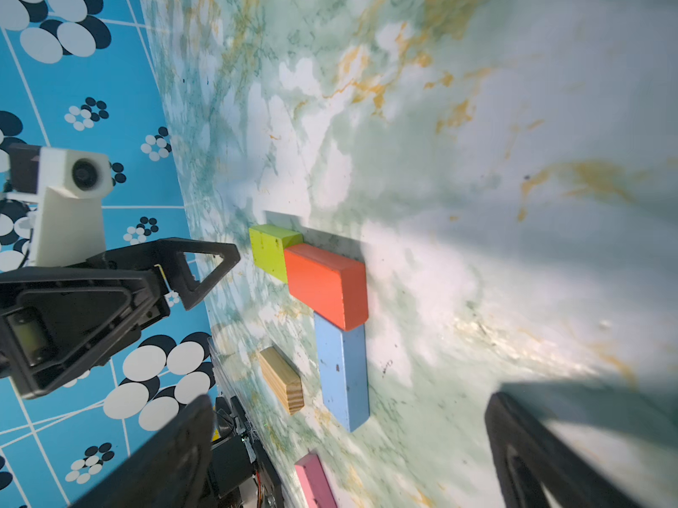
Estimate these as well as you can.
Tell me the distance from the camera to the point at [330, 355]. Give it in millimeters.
The point at [330, 355] has a depth from the camera of 150 millimetres.
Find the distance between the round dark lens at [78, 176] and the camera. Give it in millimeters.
From the viewpoint of this photo, the round dark lens at [78, 176] is 208 millimetres away.
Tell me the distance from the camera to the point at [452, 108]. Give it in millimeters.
Along the camera's viewing axis, the point at [452, 108] is 85 millimetres out.
